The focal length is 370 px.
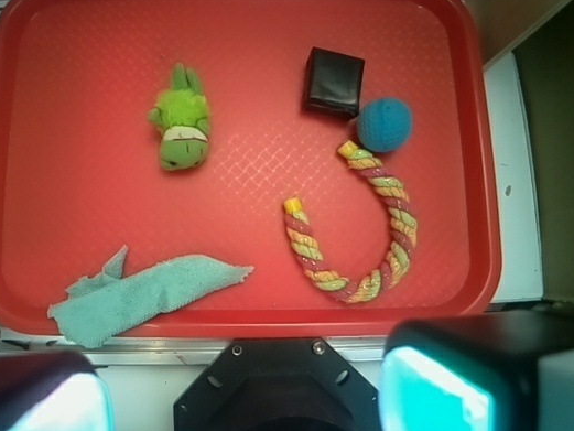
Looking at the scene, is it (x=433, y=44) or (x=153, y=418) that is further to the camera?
(x=433, y=44)

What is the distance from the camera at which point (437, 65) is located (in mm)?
328

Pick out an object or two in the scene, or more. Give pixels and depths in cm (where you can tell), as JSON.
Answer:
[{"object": "green plush frog", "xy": [181, 133], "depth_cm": 26.4}, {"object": "small black box", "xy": [333, 82], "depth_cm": 28.8}, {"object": "curved multicoloured rope toy", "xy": [401, 226]}, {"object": "red tray", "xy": [69, 257], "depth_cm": 26.7}, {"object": "light teal rag", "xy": [140, 299], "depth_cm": 25.6}, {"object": "blue ball", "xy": [385, 124], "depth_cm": 27.7}]

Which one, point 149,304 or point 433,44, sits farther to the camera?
point 433,44

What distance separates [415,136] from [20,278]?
0.345 metres

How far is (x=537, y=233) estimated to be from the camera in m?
0.333

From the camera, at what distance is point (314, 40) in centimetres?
31.6

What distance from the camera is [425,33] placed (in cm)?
33.0

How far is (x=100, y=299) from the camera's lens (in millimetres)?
252

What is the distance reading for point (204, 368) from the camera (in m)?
0.274

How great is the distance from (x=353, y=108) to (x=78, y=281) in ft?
0.826

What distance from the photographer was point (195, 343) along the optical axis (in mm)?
276

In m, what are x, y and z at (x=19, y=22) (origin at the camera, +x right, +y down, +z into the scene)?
(-0.229, -0.169, 0.280)

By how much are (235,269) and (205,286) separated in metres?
0.026

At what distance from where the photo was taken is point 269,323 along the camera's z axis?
0.270 metres

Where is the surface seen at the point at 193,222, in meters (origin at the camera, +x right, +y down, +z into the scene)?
(-0.074, 0.005, 0.284)

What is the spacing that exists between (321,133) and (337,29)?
0.316ft
